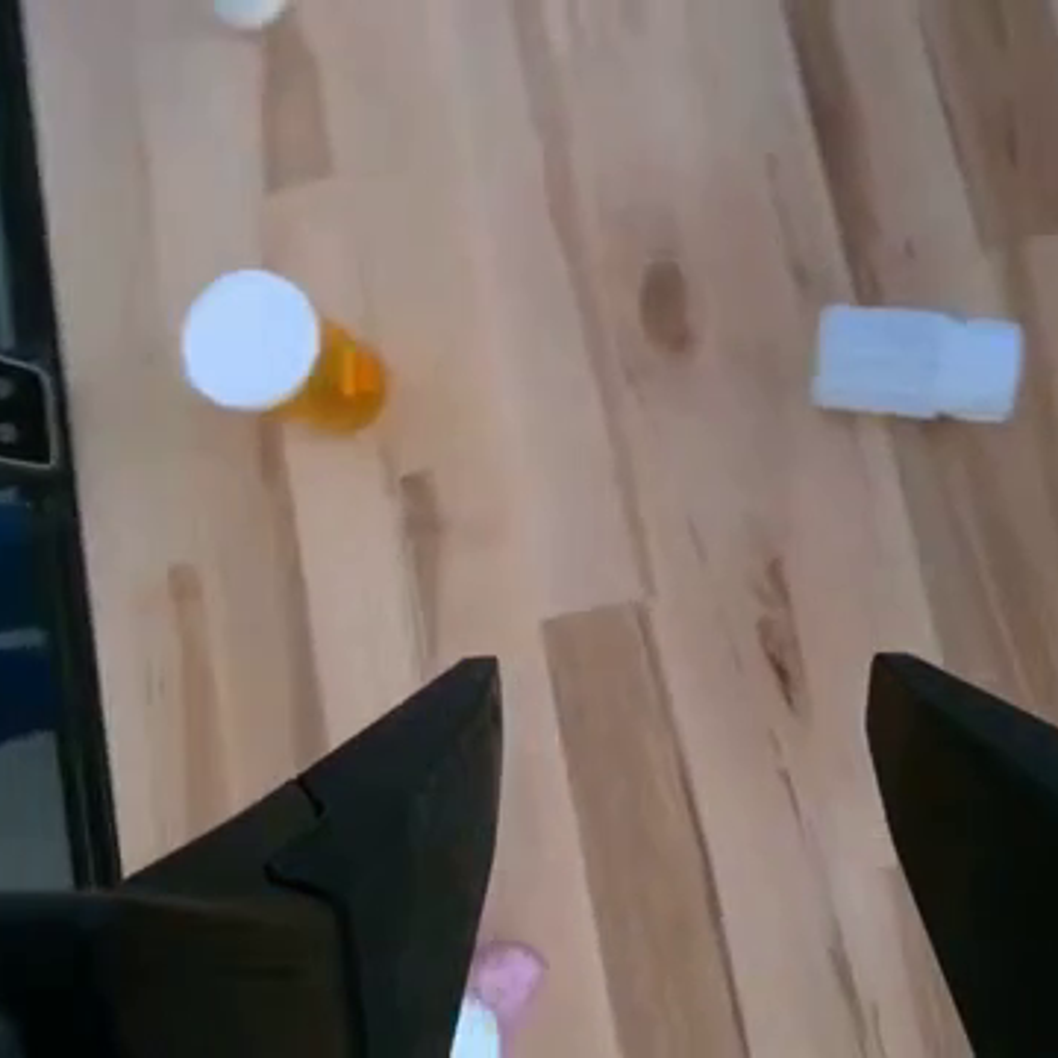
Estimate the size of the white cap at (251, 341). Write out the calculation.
Actual size ≈ 4.5 cm
Endpoints: (251, 271), (251, 409)
Size in the image = 409 − 271 = 138 px
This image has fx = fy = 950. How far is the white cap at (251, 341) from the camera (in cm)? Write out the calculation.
Distance from the camera = focal length × actual size ÷ size in the image = 950 × 4.5 ÷ 138 = 31.0 cm
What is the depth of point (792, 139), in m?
0.34
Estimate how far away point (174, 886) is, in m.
0.06
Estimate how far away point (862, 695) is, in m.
0.32
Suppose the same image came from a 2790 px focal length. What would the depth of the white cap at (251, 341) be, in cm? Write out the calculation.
Distance from the camera = focal length × actual size ÷ size in the image = 2790 × 4.5 ÷ 138 = 91.0 cm
